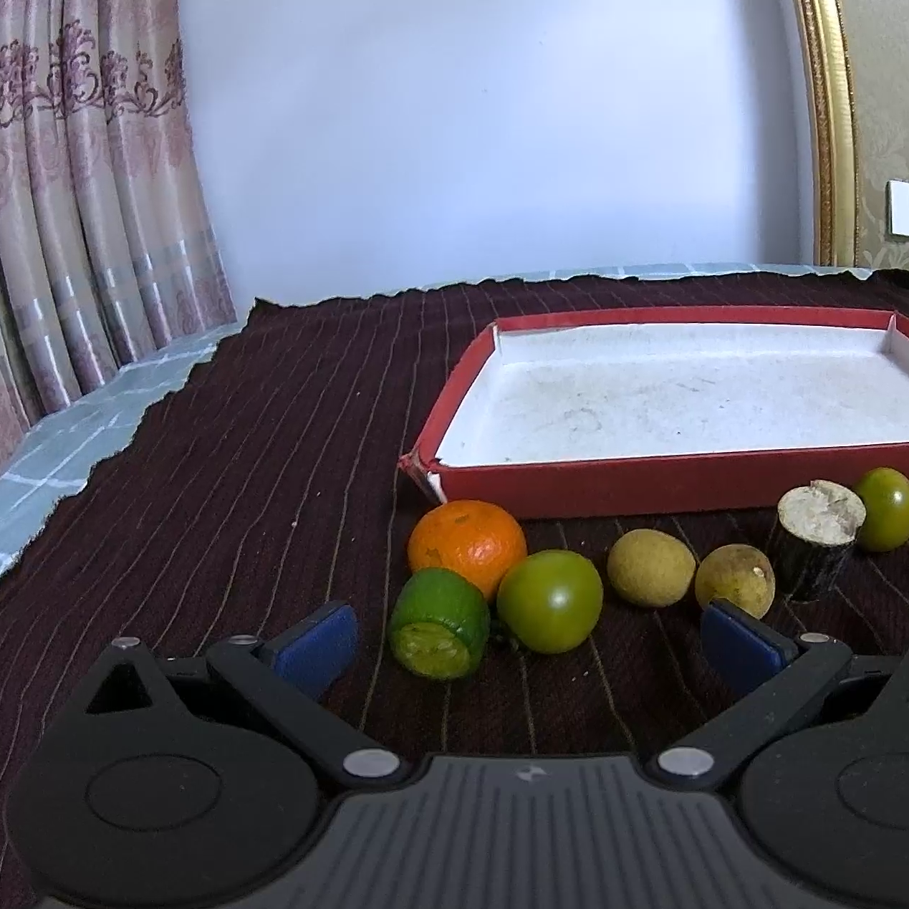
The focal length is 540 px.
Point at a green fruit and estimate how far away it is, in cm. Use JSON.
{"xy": [549, 599], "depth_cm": 16.0}
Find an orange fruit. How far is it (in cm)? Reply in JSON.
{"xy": [477, 541], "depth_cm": 18.3}
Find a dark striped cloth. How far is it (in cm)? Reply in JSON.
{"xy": [254, 499], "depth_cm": 27.1}
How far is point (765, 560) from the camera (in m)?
0.17
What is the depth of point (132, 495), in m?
0.30
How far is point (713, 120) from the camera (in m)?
0.71
